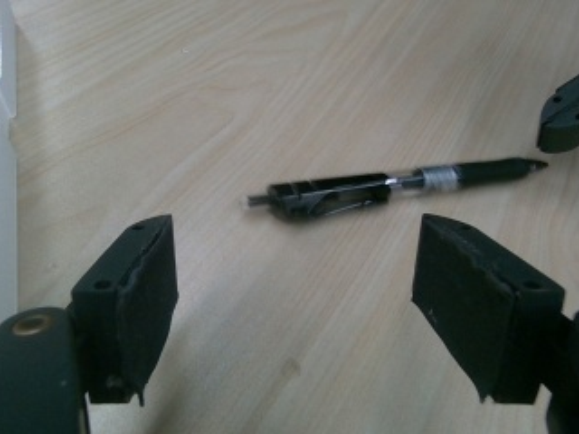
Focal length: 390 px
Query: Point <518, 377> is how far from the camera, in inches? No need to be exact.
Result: 3 in
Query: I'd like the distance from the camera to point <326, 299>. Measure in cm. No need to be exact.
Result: 14 cm
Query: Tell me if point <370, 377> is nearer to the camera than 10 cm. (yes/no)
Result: no
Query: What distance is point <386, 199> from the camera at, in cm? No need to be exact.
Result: 17 cm
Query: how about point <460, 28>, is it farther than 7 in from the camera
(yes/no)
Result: yes
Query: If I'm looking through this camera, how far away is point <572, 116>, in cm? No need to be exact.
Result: 17 cm
